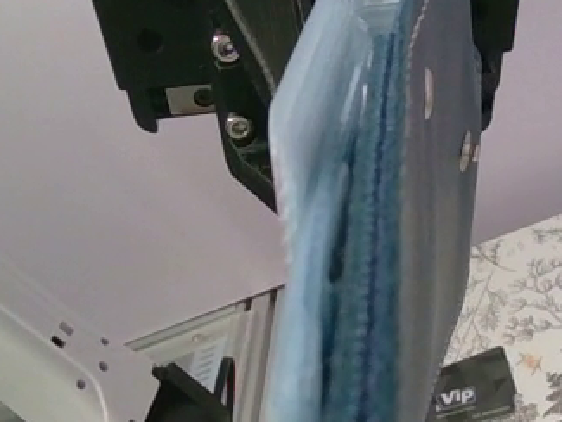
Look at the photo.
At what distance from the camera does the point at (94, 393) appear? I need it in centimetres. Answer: 41.3 centimetres
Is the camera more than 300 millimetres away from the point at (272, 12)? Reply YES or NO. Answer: NO
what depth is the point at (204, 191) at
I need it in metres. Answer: 0.726 metres
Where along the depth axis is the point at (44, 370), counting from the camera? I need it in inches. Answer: 15.9 inches
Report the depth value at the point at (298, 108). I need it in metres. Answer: 0.075 metres
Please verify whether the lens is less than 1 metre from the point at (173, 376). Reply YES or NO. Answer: YES
